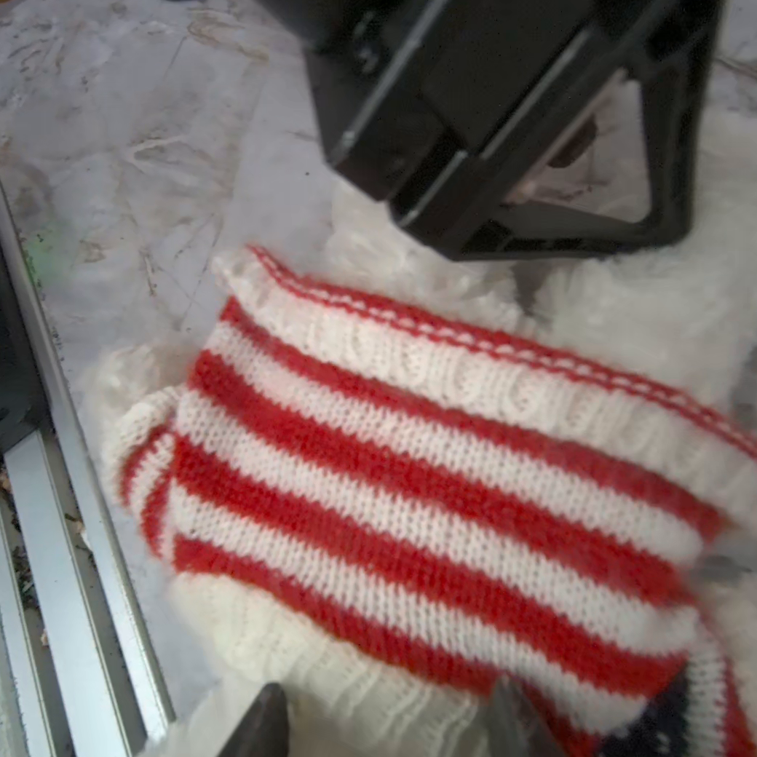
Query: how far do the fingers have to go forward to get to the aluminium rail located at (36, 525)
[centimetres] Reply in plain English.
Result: 12.1 cm more.
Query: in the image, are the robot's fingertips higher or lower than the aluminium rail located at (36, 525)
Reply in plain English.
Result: The robot's fingertips are lower in the image.
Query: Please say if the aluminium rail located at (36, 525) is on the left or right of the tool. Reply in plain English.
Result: Left!
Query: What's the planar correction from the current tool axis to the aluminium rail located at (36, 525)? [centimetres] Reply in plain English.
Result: Go 15.9 cm to the left and 5.1 cm down.
